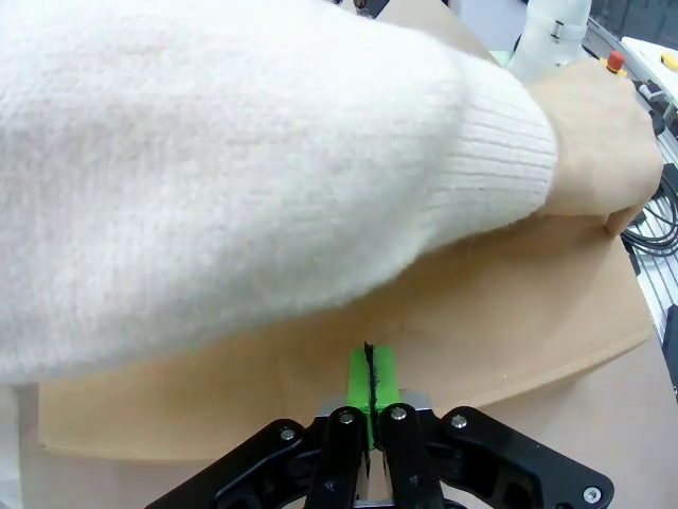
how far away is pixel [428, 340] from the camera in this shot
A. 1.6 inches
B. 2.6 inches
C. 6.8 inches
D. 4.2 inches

C. 6.8 inches

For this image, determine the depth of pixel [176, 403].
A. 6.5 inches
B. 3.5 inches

A. 6.5 inches

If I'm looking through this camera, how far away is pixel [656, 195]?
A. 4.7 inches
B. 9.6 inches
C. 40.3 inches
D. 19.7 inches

D. 19.7 inches

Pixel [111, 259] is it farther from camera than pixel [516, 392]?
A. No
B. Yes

A. No

